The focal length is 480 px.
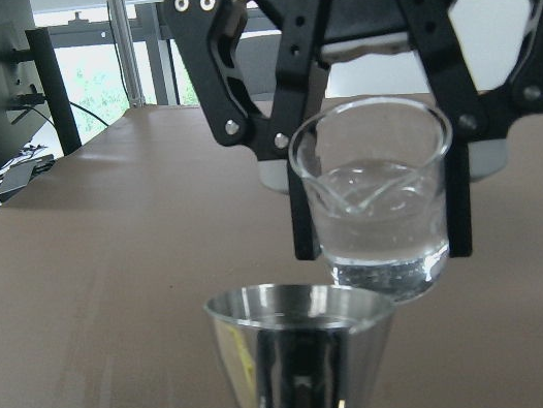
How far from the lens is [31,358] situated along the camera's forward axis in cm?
42.5

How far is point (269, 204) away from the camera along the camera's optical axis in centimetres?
67.5

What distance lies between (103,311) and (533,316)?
406 mm

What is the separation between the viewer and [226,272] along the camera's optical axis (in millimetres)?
528

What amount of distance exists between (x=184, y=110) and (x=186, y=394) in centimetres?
90.6

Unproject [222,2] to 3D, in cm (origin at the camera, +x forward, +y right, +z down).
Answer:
(17.2, -1.7, -7.1)

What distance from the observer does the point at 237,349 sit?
0.341 feet

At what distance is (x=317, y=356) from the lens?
0.10 meters

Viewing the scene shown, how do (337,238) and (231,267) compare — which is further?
(231,267)

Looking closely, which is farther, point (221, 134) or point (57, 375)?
point (57, 375)

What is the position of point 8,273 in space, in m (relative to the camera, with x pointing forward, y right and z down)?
(0.559, -0.312, 0.082)

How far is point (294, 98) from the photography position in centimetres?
16.4

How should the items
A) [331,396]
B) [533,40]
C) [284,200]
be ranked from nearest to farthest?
[331,396] → [533,40] → [284,200]

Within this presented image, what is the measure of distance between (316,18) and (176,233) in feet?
1.63

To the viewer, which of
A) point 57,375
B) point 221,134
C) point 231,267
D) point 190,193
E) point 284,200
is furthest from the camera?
point 190,193

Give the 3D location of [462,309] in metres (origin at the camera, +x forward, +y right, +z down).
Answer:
(0.445, 0.177, 0.097)

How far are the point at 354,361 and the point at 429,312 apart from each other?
371mm

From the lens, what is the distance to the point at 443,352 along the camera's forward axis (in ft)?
1.30

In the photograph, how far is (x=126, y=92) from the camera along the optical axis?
119.0 cm

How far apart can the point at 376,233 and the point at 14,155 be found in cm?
87.8

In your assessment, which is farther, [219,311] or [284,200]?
[284,200]

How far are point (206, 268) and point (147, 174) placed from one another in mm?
333

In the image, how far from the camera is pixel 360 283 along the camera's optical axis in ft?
0.55
